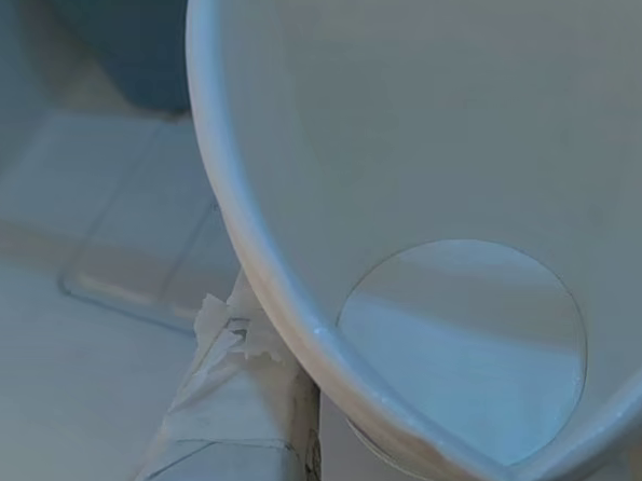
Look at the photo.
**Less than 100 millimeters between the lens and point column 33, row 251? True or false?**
false

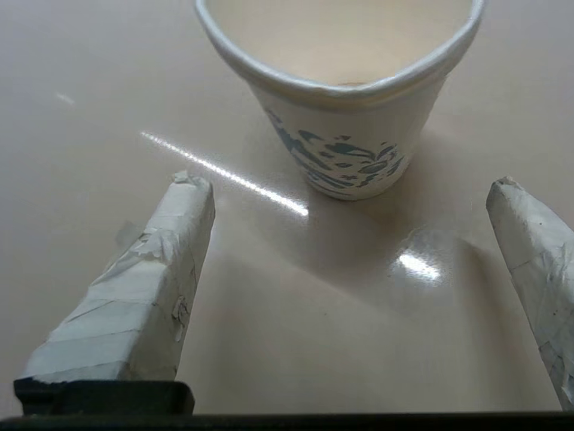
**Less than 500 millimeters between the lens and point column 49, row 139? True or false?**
true

